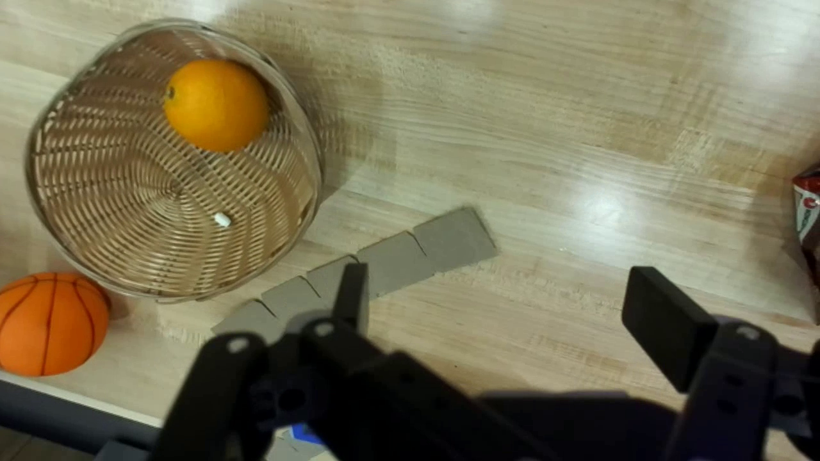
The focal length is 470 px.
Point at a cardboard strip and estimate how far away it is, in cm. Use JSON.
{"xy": [400, 262], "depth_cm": 36.0}
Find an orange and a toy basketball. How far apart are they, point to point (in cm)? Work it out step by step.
Orange: pixel (216, 105), depth: about 26.1 cm
Toy basketball: pixel (51, 324), depth: about 36.6 cm
Gap in the image plane: about 22.4 cm
Depth gap = 36.6 - 26.1 = 10.5 cm
Straight-line distance = sqrt(gap in the image plane^2 + depth gap^2) = sqrt(22.4^2 + 10.5^2) = 24.7 cm
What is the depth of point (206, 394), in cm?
9.0
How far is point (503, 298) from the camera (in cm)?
36.4
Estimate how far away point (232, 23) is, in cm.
29.5
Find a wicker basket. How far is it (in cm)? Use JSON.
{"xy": [154, 240], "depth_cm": 36.7}
